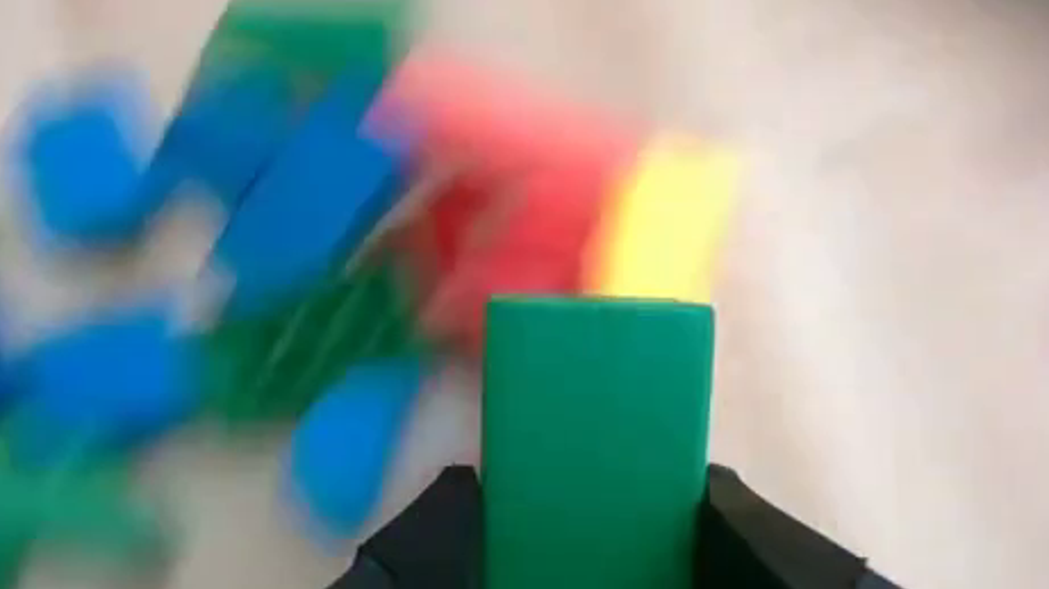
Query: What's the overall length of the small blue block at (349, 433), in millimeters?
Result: 41 millimetres
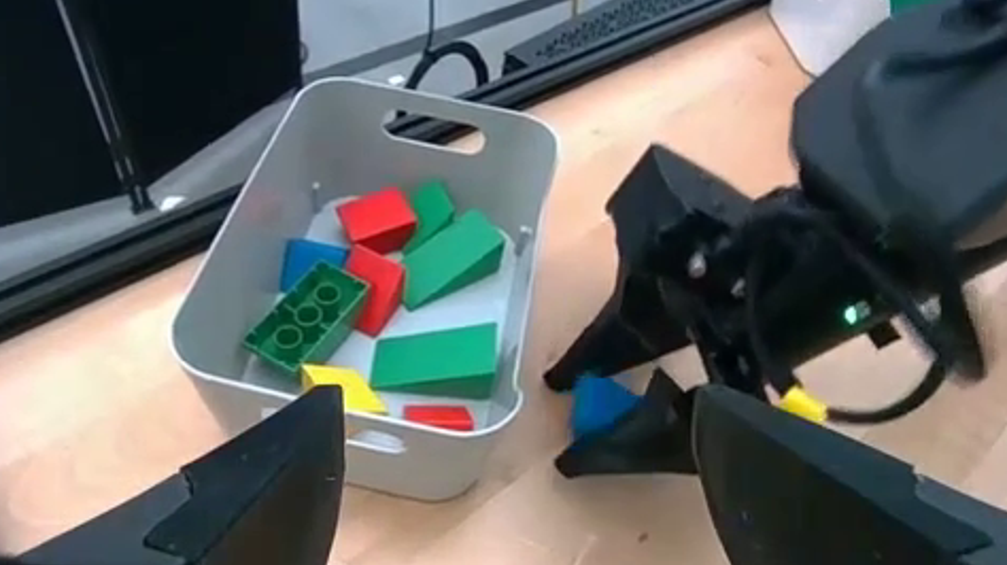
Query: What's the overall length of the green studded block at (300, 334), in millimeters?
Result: 64 millimetres
